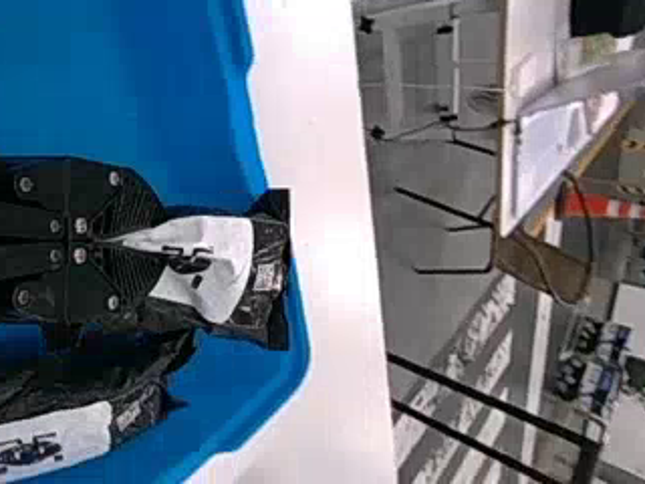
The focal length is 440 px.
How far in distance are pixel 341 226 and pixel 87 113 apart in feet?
0.81

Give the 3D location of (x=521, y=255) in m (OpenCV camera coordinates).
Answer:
(0.886, 0.058, 1.982)

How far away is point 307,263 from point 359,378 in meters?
0.20

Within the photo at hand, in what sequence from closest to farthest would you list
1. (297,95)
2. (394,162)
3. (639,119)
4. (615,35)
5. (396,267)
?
(297,95), (615,35), (394,162), (396,267), (639,119)

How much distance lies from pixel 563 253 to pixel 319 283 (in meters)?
2.01

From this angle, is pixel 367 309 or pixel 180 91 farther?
pixel 367 309

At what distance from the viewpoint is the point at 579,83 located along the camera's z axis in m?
0.97

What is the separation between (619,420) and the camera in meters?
8.19

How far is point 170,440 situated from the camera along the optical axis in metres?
0.25

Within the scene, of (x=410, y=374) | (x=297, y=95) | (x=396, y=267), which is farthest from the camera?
(x=410, y=374)

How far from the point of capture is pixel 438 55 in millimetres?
2030

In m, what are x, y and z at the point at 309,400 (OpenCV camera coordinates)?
(-0.014, 0.162, 0.445)

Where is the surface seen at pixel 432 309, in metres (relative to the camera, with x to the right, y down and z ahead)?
(0.644, 0.398, 2.600)

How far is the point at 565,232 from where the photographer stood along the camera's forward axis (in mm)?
5254

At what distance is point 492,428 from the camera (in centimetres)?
438.1

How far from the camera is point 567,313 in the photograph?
671.8 cm

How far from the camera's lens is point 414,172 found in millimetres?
2096

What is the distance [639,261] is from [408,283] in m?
9.51

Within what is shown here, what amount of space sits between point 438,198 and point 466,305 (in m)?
1.04

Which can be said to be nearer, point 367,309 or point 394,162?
point 367,309

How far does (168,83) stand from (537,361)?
6.11 metres

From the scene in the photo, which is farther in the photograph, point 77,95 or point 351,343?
point 351,343

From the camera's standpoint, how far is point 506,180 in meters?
0.94
